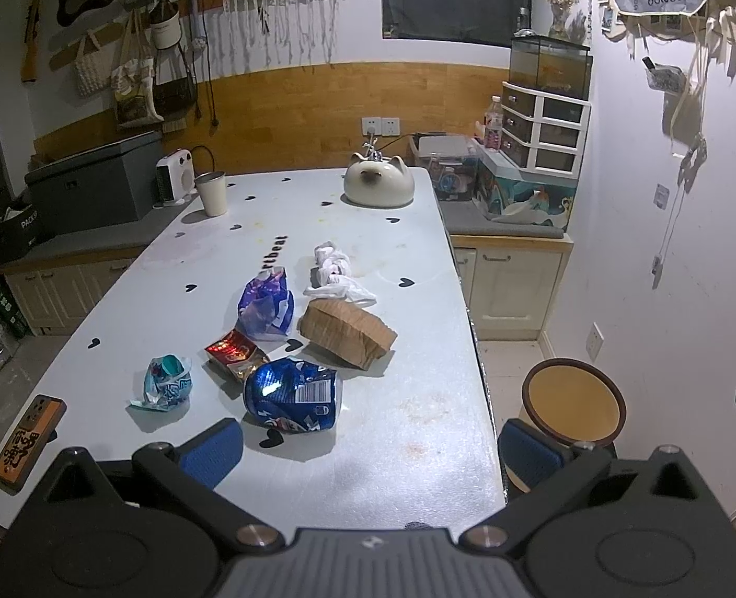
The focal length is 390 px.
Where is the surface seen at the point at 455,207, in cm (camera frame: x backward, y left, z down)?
(-146.2, -33.6, -36.0)

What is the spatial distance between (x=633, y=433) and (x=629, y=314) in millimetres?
339

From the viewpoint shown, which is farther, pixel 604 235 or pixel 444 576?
pixel 604 235

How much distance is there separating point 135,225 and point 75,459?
179.8 centimetres

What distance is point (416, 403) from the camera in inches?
17.77

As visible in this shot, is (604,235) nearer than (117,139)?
Yes

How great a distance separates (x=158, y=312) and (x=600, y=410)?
0.97m

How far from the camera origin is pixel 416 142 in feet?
5.13

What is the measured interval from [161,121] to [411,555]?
2.06 metres

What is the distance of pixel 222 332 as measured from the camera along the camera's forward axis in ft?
1.89

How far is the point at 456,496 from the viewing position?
347 mm

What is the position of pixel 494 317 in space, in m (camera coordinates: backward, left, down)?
(-1.564, -0.526, 0.070)

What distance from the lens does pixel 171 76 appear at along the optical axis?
59.71 inches

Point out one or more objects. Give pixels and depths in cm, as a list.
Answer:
- cat-shaped ceramic pot (379, 182): 90.2 cm
- white table (424, 274): 68.7 cm
- small fan heater (172, 176): 158.7 cm

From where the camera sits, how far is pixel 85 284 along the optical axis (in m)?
1.53

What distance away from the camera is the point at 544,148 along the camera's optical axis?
1.17 m

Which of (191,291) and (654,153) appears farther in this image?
(654,153)

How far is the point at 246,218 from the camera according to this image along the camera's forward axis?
934 mm
